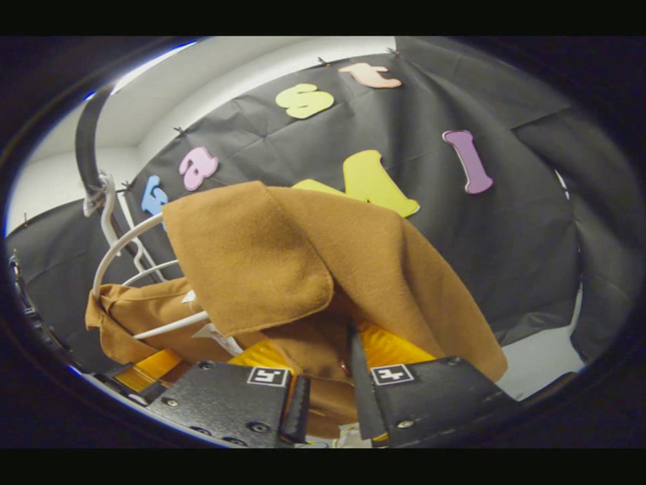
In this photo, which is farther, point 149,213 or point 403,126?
point 149,213

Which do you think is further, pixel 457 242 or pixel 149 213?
pixel 149 213

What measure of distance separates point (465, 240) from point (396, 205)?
0.993ft

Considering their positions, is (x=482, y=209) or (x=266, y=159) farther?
(x=266, y=159)

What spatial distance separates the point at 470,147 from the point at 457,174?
129mm

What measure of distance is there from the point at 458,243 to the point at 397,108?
23.22 inches

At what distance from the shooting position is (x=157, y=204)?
4.167 ft

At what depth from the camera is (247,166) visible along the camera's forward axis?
3.073 ft

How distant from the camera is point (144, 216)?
134.9 cm

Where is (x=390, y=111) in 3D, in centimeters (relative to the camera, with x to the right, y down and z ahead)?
(23.4, -52.4, 62.3)

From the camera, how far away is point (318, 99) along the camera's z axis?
28.18 inches

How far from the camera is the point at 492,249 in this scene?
66.5cm

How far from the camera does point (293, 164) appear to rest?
2.745 feet

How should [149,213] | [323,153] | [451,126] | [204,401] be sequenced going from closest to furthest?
[204,401]
[451,126]
[323,153]
[149,213]

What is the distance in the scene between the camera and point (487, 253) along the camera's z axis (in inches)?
26.73

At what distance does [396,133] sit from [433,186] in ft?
0.78

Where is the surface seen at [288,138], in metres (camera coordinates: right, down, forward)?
(-0.136, -0.486, 0.811)

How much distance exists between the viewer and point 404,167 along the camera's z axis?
0.68 meters

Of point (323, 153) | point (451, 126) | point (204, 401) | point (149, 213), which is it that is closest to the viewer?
point (204, 401)

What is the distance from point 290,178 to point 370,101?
47.3 centimetres

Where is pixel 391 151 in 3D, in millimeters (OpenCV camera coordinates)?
(233, -356, 674)

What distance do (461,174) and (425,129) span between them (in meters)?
0.21

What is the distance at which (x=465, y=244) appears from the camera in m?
0.70
